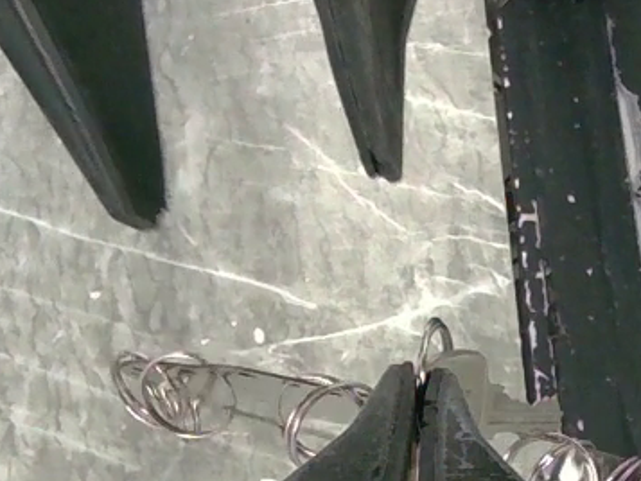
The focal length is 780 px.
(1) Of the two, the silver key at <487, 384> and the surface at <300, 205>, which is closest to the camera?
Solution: That would be the silver key at <487, 384>.
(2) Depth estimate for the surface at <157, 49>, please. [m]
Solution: Looks like 0.487 metres.
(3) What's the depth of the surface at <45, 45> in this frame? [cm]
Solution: Maybe 13.7 centimetres.
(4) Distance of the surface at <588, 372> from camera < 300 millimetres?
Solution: No.
